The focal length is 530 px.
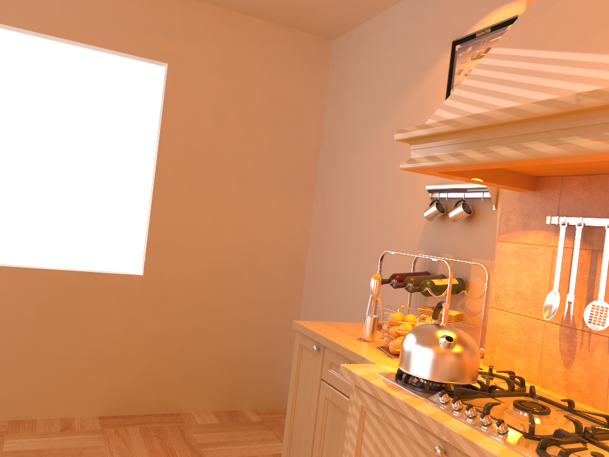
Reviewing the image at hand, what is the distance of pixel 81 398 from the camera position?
3.24m

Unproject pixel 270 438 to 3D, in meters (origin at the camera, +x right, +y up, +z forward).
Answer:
(-0.21, -1.30, 3.26)

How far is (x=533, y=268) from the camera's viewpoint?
1.86 meters

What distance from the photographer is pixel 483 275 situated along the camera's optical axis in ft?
7.46

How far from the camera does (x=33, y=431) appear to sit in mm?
2970

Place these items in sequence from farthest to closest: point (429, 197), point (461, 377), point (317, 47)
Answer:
point (317, 47), point (429, 197), point (461, 377)

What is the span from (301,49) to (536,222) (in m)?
2.41

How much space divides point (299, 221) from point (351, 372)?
2.17 meters

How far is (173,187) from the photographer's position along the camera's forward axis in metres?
3.41

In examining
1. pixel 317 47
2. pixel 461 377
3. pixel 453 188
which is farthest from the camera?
pixel 317 47

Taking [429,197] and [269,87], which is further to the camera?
[269,87]

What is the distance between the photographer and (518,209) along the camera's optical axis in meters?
1.95

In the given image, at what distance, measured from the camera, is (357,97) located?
11.3 feet

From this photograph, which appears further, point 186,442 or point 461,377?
point 186,442

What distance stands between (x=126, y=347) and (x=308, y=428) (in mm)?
1545

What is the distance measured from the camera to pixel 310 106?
3.80 meters

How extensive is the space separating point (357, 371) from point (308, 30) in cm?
273

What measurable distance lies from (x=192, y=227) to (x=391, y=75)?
1.58m

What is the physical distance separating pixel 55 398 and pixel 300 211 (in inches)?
77.5

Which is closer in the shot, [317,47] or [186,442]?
[186,442]

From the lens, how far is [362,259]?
3.16 meters

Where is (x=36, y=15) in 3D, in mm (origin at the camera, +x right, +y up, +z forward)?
(-1541, 1226, 3034)

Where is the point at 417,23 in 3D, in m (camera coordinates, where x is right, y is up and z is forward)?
(0.63, 1.13, 2.91)
